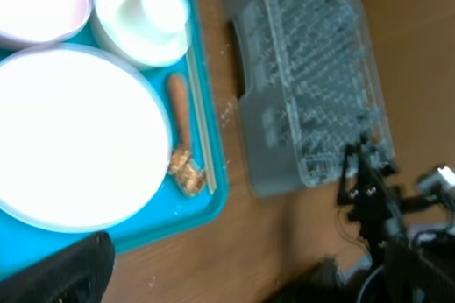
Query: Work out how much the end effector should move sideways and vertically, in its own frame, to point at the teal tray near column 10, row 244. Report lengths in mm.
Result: Left by 205 millimetres; down by 111 millimetres
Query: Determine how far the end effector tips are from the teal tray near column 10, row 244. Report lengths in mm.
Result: Approx. 258 millimetres
